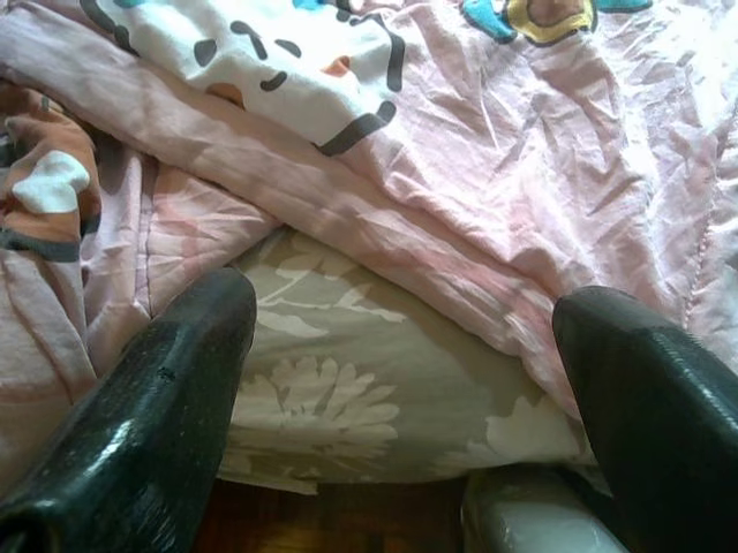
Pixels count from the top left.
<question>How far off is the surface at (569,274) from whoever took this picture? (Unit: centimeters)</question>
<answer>Looks like 24.8 cm.</answer>
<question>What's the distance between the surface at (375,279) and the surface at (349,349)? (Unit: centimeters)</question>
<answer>Looks like 4.4 cm.</answer>
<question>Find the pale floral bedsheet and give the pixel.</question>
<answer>(347,393)</answer>
